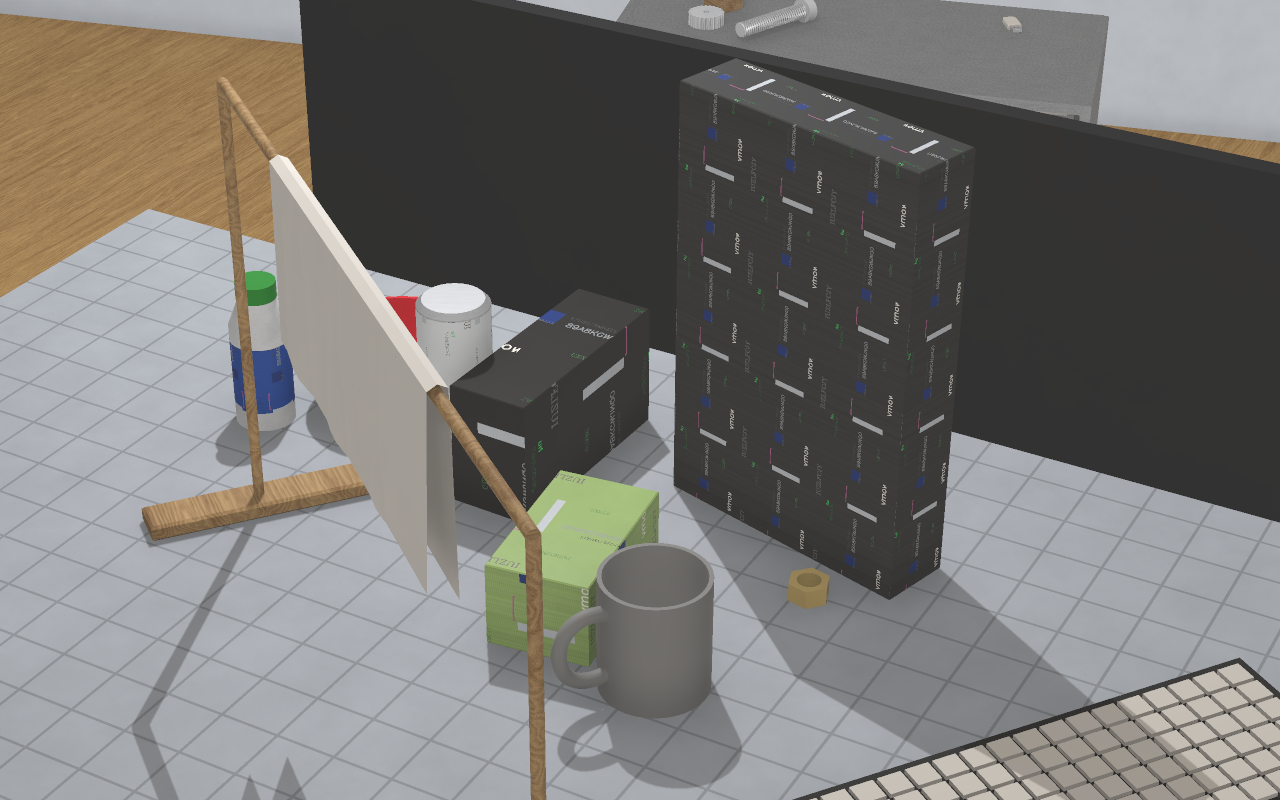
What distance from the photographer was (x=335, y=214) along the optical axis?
232.6cm

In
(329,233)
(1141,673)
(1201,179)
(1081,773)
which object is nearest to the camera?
(329,233)

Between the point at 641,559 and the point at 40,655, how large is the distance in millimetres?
392

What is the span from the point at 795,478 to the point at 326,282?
16.33 inches

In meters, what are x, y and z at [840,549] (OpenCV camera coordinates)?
(0.135, 0.100, 1.603)

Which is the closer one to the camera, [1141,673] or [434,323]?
[1141,673]

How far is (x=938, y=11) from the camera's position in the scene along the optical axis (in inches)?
121.83

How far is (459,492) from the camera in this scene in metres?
1.68

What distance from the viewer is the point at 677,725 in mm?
1472

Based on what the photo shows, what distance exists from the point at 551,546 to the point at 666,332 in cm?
68.2

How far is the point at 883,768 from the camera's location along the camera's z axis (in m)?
1.44

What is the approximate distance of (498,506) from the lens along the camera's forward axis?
1668 mm

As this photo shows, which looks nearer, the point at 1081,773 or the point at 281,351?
the point at 1081,773

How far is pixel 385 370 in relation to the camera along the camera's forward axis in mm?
1240

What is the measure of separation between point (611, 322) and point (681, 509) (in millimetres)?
147

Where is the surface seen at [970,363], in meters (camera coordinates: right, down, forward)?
(0.283, -0.031, 2.041)

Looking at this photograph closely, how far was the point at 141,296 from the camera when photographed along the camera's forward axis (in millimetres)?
1948

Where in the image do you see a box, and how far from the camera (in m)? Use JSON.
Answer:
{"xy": [554, 398], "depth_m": 1.647}
